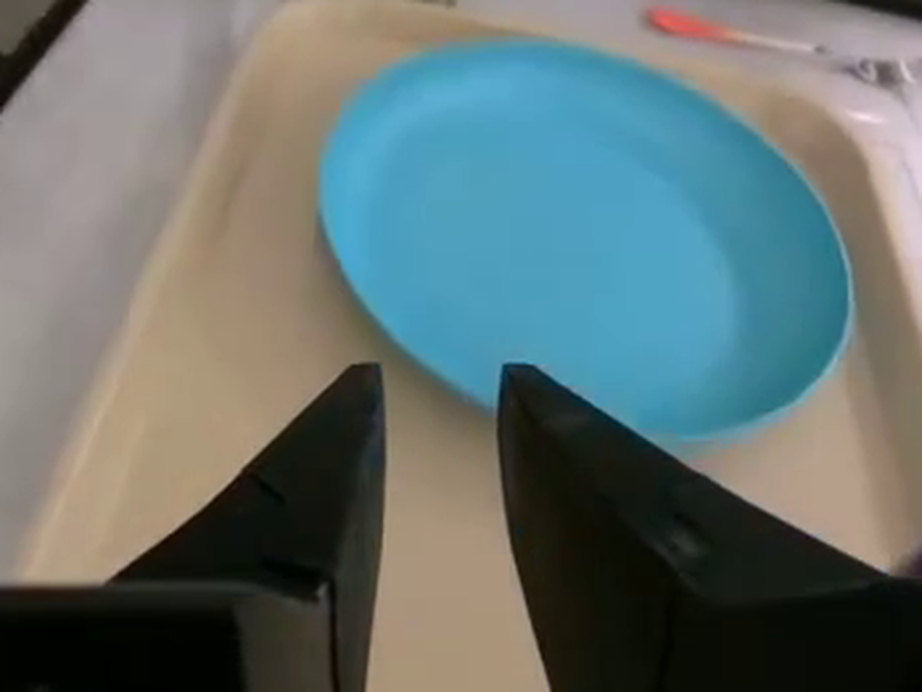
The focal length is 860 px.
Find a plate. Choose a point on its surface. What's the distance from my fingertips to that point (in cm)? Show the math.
Where the fingertips would meet: at (466, 417), depth ≈ 10.9 cm
Plate: at (598, 228), depth ≈ 43.7 cm
Ahead = object depth - fingertip depth = 43.7 - 10.9 = 32.8 cm
Right of the fingertips ≈ 9.9 cm
Down from the fingertips ≈ -4.0 cm
Distance = sqrt(ahead^2 + right^2 + down^2) = sqrt(32.8^2 + 9.9^2 + (-4.0)^2) = 34.5 cm
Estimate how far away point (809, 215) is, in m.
0.43
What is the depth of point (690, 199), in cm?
46.0
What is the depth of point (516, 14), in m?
0.59
